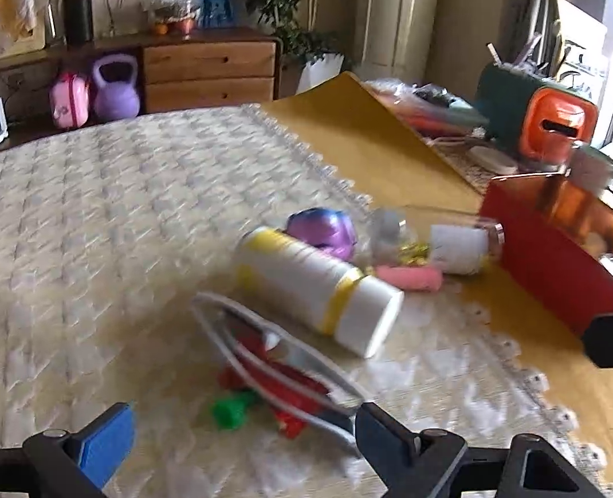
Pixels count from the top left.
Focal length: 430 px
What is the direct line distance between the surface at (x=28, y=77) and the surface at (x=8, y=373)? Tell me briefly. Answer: About 177.6 cm, straight-line.
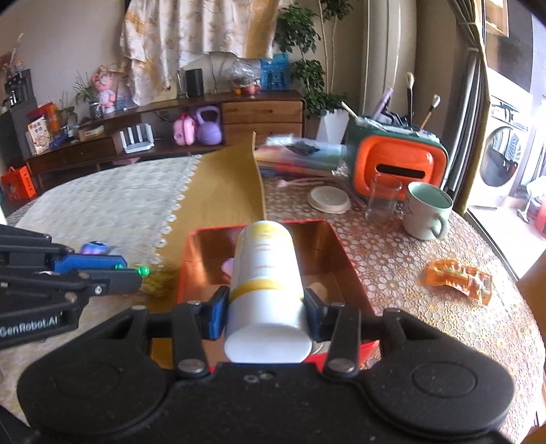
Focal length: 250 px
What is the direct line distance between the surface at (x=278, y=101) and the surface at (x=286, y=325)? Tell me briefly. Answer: About 156.4 cm, straight-line.
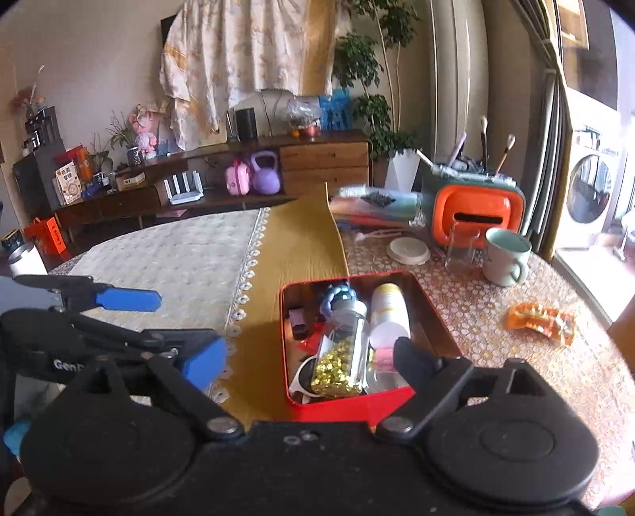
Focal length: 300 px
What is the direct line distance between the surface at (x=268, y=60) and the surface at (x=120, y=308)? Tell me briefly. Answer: About 177.9 cm, straight-line.
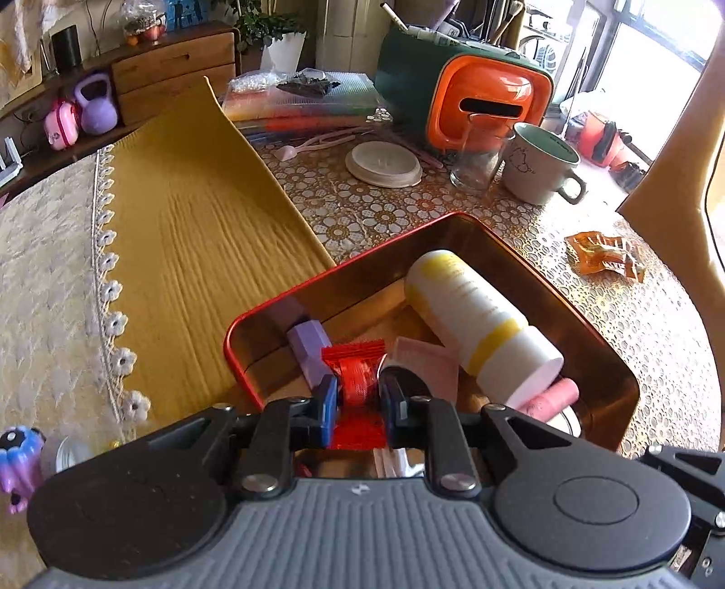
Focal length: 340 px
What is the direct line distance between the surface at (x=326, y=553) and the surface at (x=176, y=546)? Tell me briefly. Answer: About 2.5 cm, straight-line.
